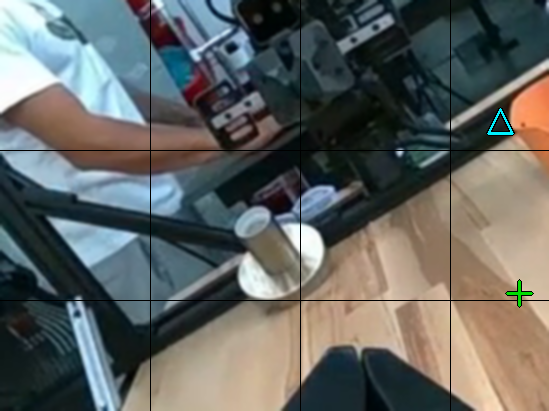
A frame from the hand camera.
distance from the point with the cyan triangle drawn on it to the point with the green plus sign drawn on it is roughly 32.6 centimeters
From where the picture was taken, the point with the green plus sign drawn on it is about 46.1 centimeters away.
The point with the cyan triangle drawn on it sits 74.1 centimeters from the camera.
